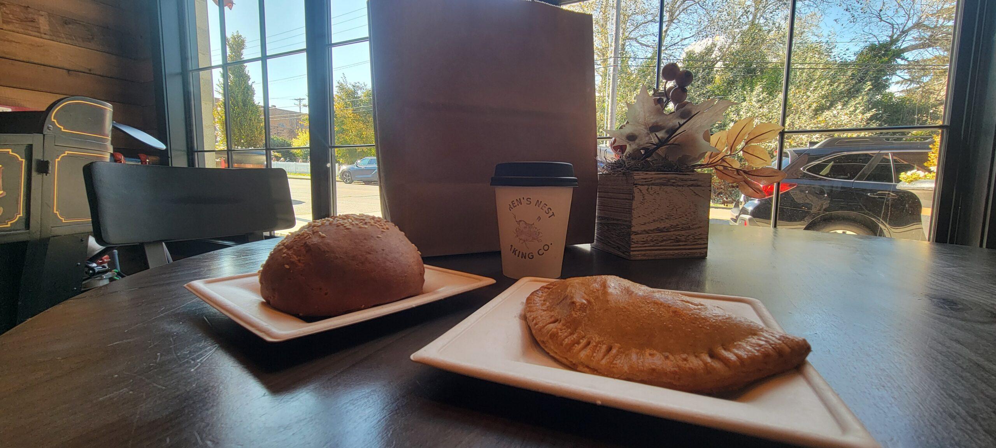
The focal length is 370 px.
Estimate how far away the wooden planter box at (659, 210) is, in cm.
68.6
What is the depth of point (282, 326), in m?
0.364
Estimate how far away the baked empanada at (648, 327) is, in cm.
25.7
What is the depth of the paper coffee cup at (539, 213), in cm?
52.0
